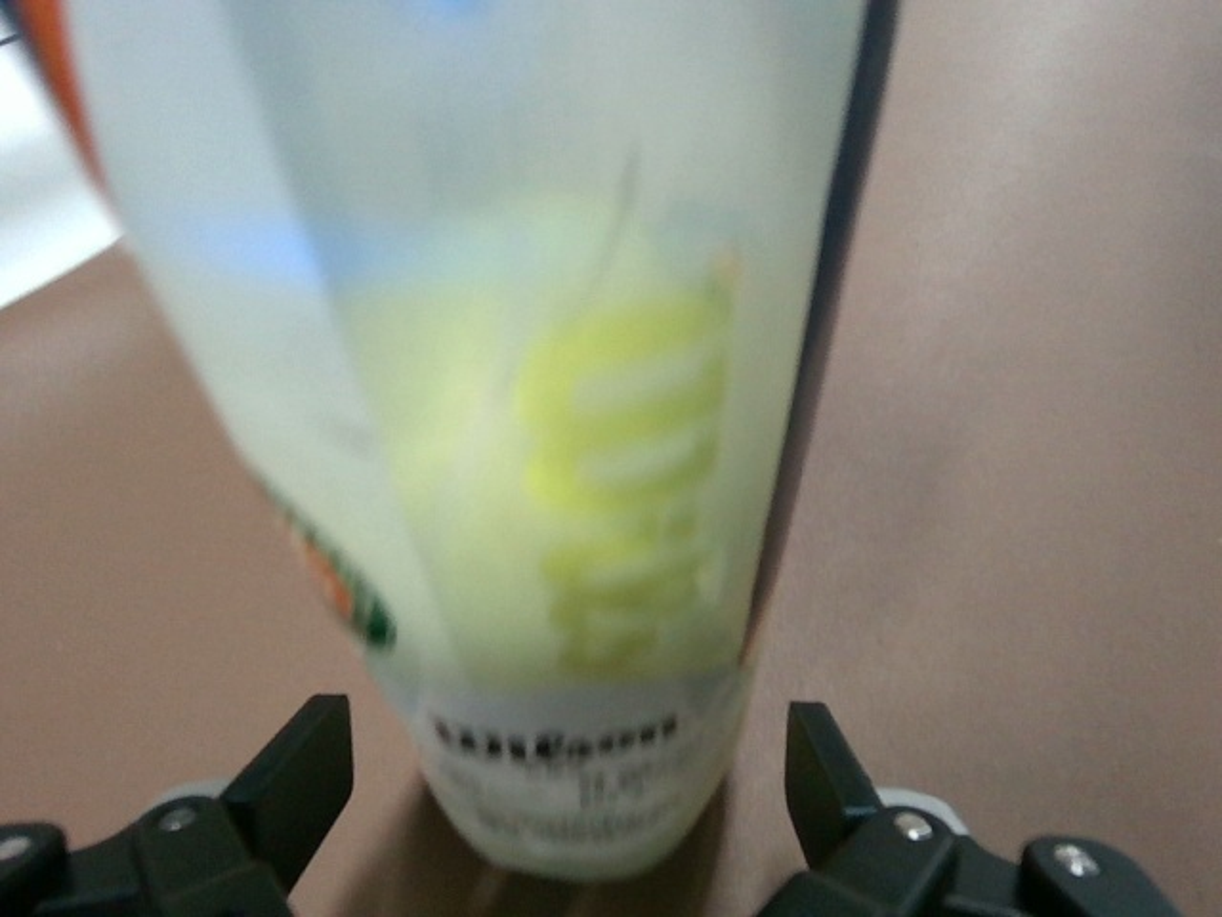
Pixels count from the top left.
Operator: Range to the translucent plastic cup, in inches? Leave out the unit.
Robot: 2.8
